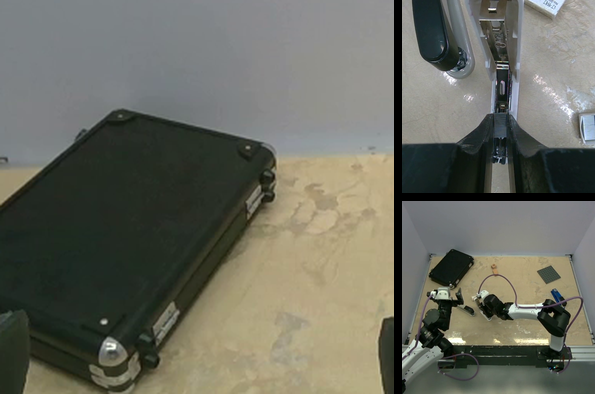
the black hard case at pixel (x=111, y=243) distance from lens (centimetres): 52.2
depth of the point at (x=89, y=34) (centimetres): 67.1
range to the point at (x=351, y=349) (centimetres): 48.6
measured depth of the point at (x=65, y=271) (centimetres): 50.1
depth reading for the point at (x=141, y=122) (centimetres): 67.2
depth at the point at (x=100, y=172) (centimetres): 60.4
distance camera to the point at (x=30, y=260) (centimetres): 51.5
